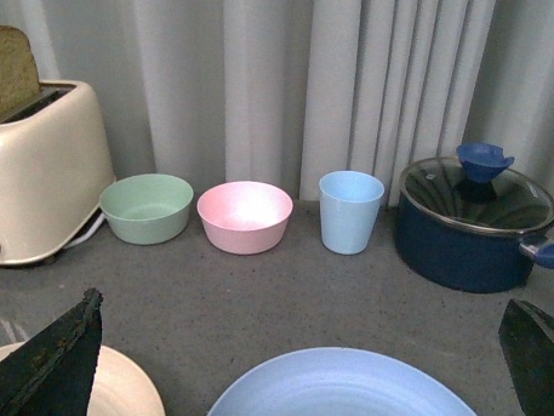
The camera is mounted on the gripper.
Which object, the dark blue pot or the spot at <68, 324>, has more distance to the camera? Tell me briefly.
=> The dark blue pot.
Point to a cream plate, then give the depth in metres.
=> <131, 412>, 0.369 m
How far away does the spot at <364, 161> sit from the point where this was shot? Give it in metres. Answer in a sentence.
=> I'd say 0.644 m.
